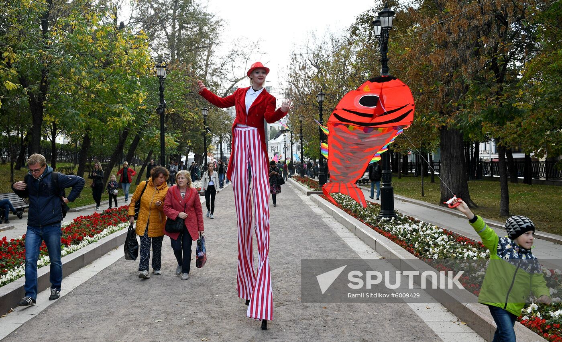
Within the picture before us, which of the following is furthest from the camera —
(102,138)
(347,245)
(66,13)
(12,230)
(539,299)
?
(102,138)

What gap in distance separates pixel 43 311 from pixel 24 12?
42.0 ft

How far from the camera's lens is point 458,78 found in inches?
550

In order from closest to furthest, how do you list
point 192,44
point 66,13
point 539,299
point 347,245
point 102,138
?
point 539,299 → point 347,245 → point 66,13 → point 102,138 → point 192,44

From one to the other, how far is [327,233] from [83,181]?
21.8ft

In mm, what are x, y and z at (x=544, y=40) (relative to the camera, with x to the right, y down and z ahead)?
(5892, -2912, 10875)

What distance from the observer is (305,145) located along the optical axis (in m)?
54.2

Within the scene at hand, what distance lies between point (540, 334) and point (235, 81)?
39408mm

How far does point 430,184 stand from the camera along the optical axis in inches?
1293

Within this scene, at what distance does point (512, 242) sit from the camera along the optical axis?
3.76 meters

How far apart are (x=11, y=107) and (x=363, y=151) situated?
22.5 metres

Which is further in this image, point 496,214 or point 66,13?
point 66,13

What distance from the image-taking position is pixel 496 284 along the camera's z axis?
3695 millimetres

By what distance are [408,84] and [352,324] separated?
12034 millimetres

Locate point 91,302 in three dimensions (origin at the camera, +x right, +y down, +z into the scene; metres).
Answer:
(-2.36, 1.63, 6.07)

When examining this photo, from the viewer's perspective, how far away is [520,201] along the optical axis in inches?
776

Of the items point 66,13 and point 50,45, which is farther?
point 66,13

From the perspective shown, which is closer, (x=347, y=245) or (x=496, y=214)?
(x=347, y=245)

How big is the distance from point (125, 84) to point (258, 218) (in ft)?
55.9

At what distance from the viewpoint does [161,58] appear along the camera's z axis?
28359mm

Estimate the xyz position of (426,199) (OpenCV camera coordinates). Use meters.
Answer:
(6.31, 1.24, 21.17)

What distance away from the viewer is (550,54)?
962 centimetres

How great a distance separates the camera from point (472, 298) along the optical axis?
17.4 feet
